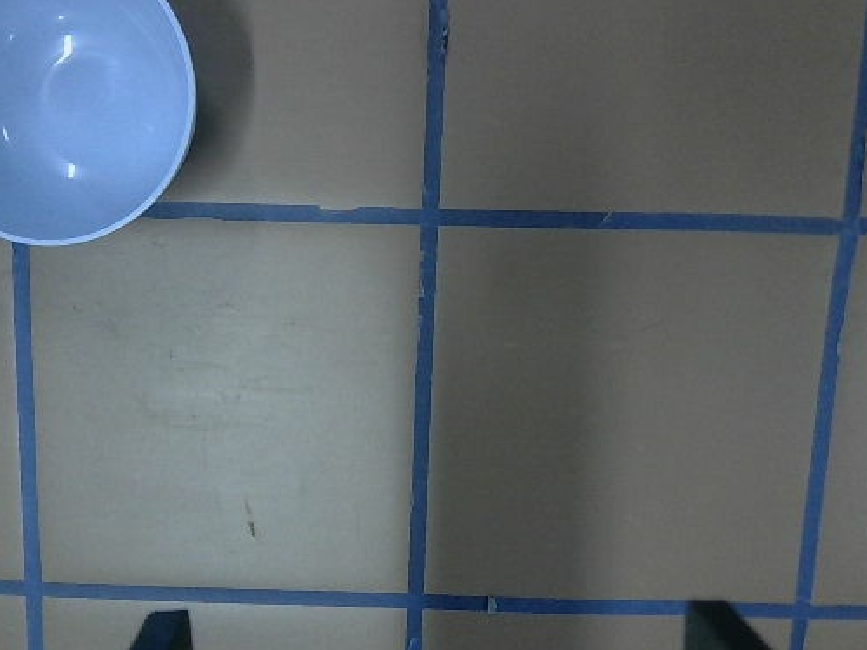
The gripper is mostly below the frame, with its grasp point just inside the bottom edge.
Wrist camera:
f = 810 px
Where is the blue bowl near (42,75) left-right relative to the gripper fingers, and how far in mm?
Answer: left 197 millimeters
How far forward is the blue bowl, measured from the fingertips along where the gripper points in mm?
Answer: approx. 307 millimeters
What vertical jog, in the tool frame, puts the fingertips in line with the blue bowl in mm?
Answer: up 168 millimeters
